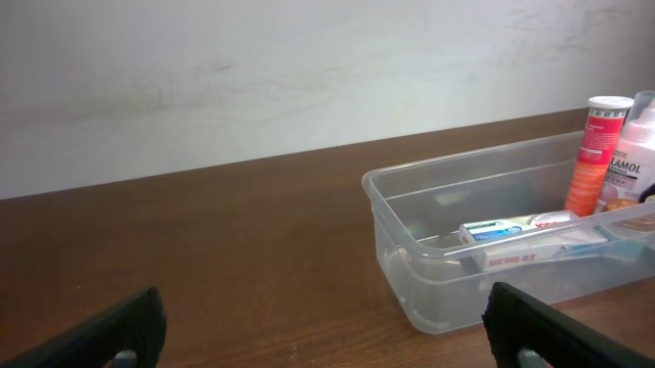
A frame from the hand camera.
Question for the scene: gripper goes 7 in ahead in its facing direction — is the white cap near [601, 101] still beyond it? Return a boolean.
true
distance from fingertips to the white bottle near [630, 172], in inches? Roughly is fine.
16 in
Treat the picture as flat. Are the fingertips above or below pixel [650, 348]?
above
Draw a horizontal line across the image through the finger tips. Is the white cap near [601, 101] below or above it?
above
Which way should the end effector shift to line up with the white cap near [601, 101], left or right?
right
